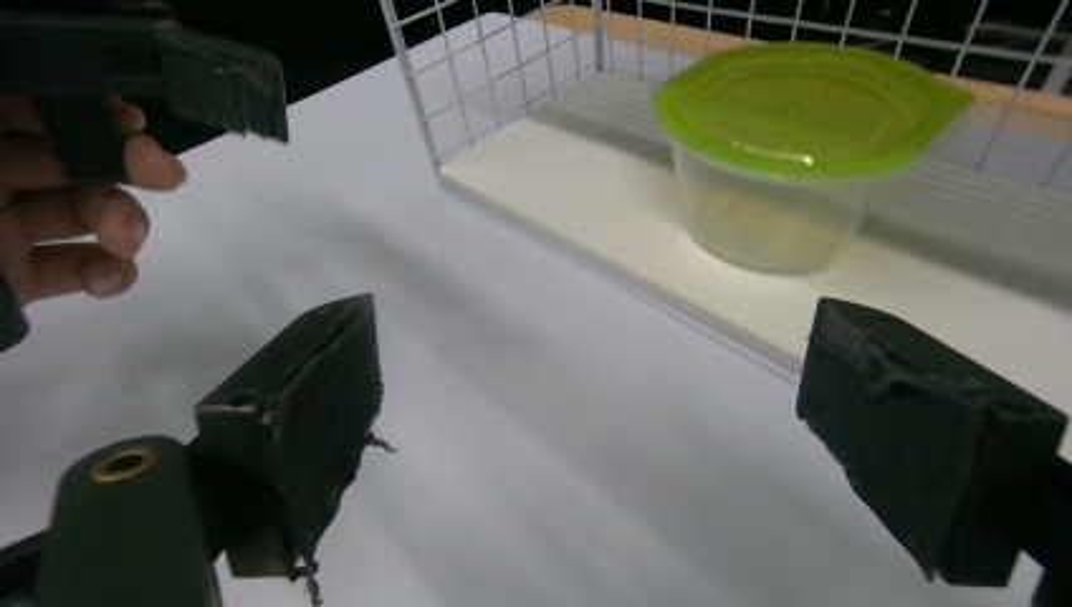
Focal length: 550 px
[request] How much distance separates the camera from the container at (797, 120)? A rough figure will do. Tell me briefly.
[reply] 221 millimetres from the camera.
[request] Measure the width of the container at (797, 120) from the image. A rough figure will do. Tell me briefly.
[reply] 102 millimetres
